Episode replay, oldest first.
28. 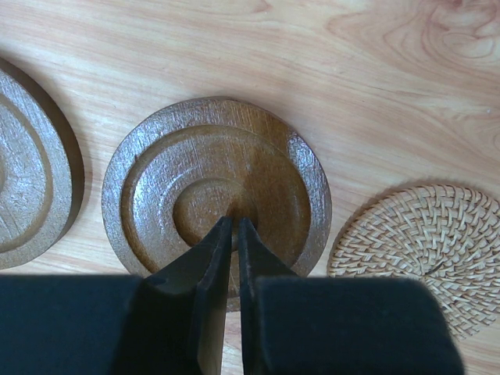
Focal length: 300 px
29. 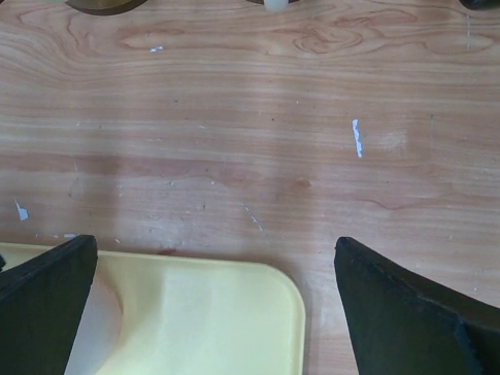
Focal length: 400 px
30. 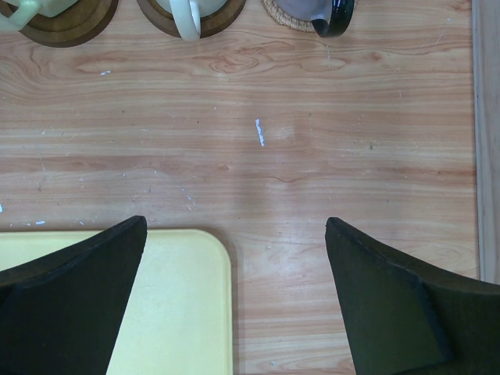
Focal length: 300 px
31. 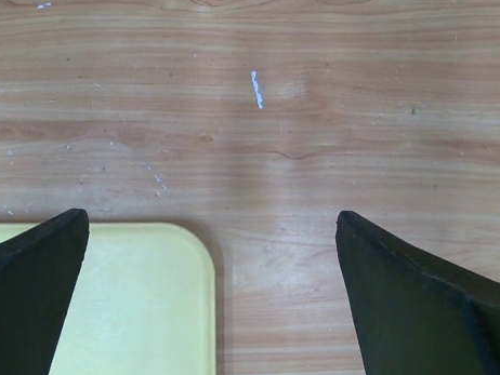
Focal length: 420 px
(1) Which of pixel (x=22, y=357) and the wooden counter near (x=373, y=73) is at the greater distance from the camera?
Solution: The wooden counter near (x=373, y=73).
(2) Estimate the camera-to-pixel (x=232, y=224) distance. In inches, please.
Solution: 11.2 in.
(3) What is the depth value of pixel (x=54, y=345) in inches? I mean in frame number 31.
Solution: 4.8 in.
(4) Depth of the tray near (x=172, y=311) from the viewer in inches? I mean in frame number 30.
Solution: 10.9 in.
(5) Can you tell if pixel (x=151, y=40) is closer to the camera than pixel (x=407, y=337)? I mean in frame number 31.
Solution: No.
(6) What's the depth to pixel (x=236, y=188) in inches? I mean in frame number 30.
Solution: 11.2 in.
